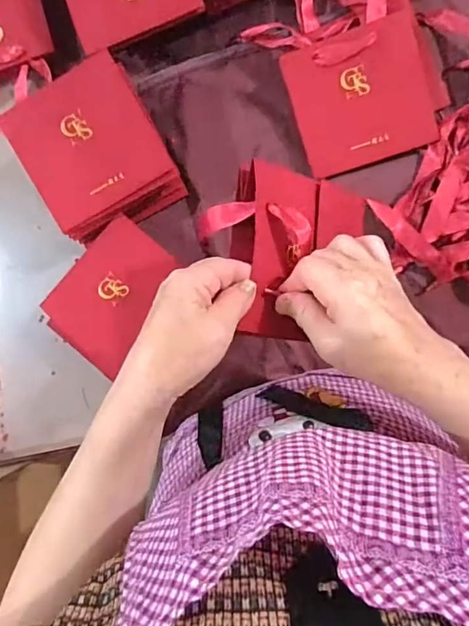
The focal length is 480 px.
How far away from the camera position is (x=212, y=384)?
54.9 centimetres

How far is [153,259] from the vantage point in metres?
0.537

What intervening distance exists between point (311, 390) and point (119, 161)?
1.008ft

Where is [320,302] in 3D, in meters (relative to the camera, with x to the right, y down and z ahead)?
(0.060, -0.008, 0.338)

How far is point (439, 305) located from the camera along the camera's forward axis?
537 mm

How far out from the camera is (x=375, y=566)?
0.735ft

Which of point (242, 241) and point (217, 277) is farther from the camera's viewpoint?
point (242, 241)

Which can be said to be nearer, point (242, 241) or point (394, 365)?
point (394, 365)

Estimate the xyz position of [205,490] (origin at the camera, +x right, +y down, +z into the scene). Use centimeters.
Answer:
(-1.6, 9.8, 27.3)

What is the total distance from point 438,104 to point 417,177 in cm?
8.0

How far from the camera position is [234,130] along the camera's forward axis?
556 mm

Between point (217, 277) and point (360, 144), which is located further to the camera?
point (360, 144)

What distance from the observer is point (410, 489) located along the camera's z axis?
26.2 cm

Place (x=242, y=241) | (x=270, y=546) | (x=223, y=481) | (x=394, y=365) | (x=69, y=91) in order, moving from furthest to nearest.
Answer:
1. (x=69, y=91)
2. (x=242, y=241)
3. (x=394, y=365)
4. (x=223, y=481)
5. (x=270, y=546)

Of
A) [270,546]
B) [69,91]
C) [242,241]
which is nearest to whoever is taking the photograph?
[270,546]

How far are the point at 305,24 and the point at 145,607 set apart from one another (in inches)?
22.51

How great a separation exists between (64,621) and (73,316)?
1.048 ft

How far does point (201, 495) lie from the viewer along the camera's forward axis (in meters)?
0.269

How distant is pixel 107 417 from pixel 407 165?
0.425 metres

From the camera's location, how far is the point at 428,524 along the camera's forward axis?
0.243 meters

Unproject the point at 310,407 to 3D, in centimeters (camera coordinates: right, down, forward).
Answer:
(6.3, 7.8, 40.6)

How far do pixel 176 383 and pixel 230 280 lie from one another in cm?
8.4

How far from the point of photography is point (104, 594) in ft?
0.898
